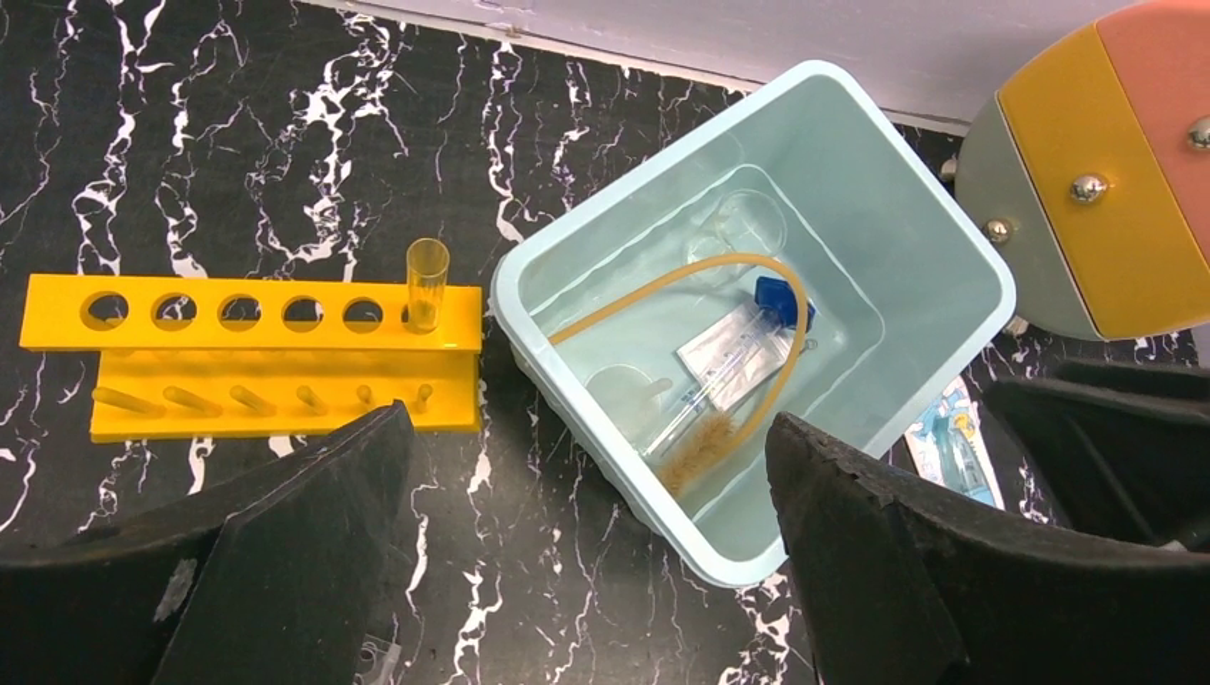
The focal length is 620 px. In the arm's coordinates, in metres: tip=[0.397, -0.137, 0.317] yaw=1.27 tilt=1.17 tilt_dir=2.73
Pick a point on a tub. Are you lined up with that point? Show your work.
Tub: pixel (885, 171)
Spot straight below the gripper: (479, 486)
Gap right in the picture ~ 0.249 m
Gap up in the picture ~ 0.205 m
Picture right, in the arm's axes = (cos(yaw), sin(yaw)) = (cos(1.27), sin(1.27)) = (0.296, 0.955)
Picture up, in the arm's axes = (-sin(yaw), cos(yaw)) = (-0.955, 0.296)
Move = gap right * picture right + gap up * picture up = 0.249 * (0.296, 0.955) + 0.205 * (-0.955, 0.296) = (-0.122, 0.298) m
Target = tip + move = (0.397, -0.137) + (-0.122, 0.298) = (0.275, 0.161) m
Length of the move = sqrt((-0.122)**2 + 0.298**2) = 0.322 m
Lined up (within 0.02 m)? 0.322 >= 0.02, so no
